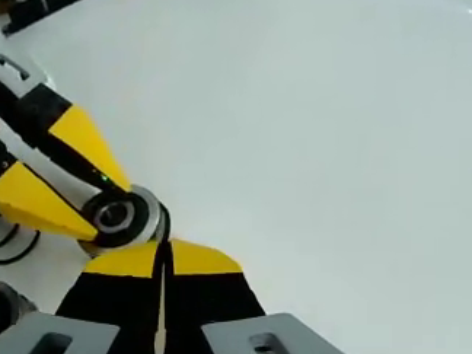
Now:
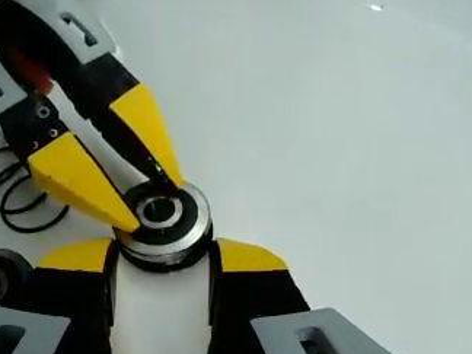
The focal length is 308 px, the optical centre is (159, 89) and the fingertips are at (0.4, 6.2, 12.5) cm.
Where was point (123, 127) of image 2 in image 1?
[64, 147]
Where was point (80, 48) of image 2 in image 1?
[16, 84]
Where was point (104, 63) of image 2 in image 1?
[38, 93]
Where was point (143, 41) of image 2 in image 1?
[81, 65]
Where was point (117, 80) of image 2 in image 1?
[52, 107]
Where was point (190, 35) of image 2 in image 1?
[124, 50]
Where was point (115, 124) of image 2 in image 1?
[58, 146]
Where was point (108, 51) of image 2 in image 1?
[40, 82]
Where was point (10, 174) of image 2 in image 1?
out of view
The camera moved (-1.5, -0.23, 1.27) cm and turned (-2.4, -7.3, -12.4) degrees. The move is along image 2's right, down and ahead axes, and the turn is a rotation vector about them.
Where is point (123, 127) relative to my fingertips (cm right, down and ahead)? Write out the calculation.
Same point in image 1: (64, 147)
Lens distortion: too large to triangulate
Depth ≈ 13.2 cm
Right of the camera = (x − centre x) × depth / focal length = (123 − 159) × 13.2 / 308 = -1.5 cm
Down from the camera = (y − centre y) × depth / focal length = (127 − 89) × 13.2 / 308 = 1.6 cm
Offset = (right, down, depth) − fingertips = (-1.5, 1.6, 13.2) − (0.4, 6.2, 12.5) = (-1.9, -4.6, 0.7) cm
Is that point where the fingertips would close? no
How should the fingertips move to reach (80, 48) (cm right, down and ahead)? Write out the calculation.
Same point in image 1: (16, 84)
Lens distortion: too large to triangulate
Depth ≈ 13.7 cm
Right of the camera = (x − centre x) × depth / focal length = (80 − 159) × 13.7 / 308 = -3.5 cm
Down from the camera = (y − centre y) × depth / focal length = (48 − 89) × 13.7 / 308 = -1.8 cm
Offset = (right, down, depth) − fingertips = (-3.5, -1.8, 13.7) − (0.4, 6.2, 12.5) = (-3.9, -8.0, 1.2) cm
Is that point where the fingertips would close? no
